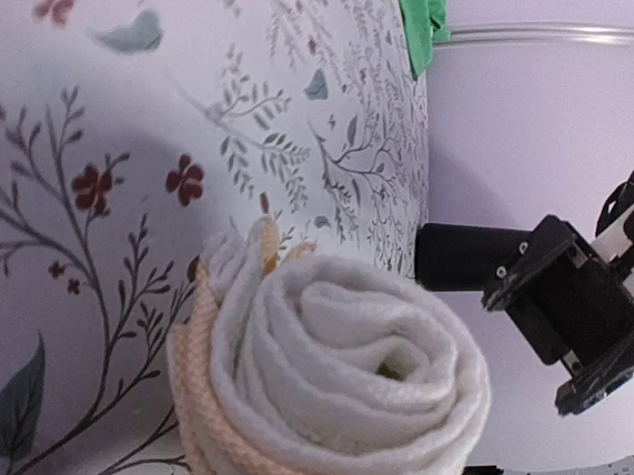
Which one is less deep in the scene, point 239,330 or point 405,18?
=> point 239,330
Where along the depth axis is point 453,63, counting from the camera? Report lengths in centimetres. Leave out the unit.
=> 66.4
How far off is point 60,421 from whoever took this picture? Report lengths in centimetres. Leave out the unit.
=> 7.2
